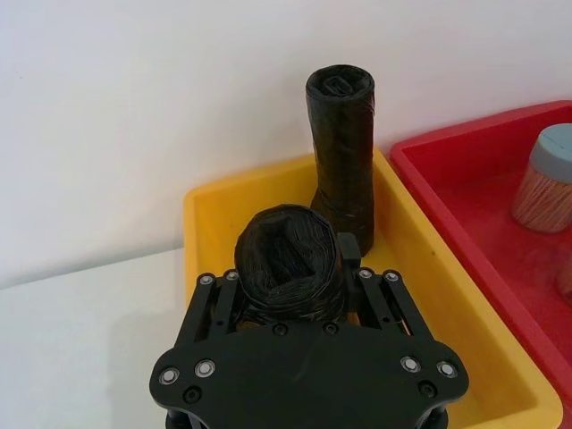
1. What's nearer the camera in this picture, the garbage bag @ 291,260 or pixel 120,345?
garbage bag @ 291,260
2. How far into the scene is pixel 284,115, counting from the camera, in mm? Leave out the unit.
312
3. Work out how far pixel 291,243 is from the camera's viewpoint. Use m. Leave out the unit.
0.151
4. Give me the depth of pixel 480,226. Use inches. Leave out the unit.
12.9
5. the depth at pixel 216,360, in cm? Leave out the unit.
10.8
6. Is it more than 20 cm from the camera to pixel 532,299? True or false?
True.
